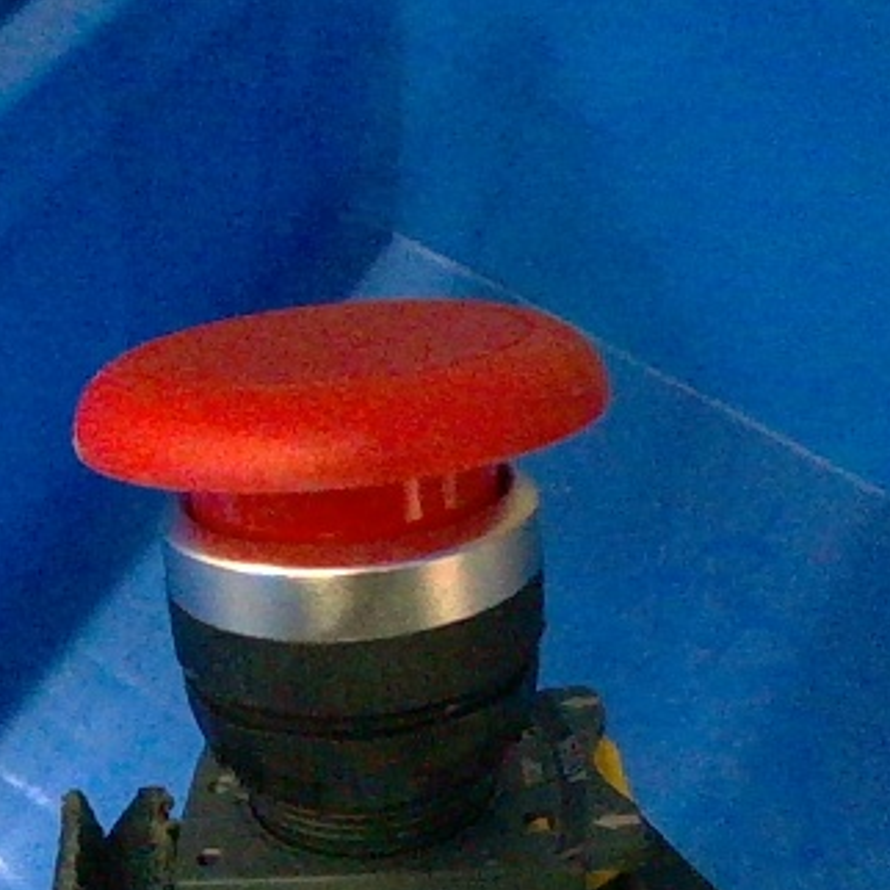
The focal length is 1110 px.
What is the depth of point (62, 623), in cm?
32.8
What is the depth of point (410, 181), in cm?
37.7
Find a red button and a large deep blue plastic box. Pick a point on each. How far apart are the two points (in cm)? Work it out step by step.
Red button: pixel (399, 404), depth: about 6.9 cm
Large deep blue plastic box: pixel (706, 122), depth: about 30.9 cm
Gap across the image: about 16.0 cm
Depth gap = 30.9 - 6.9 = 24.0 cm
Distance = sqrt(gap across the image^2 + depth gap^2) = sqrt(16.0^2 + 24.0^2) = 28.8 cm
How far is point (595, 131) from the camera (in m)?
0.328
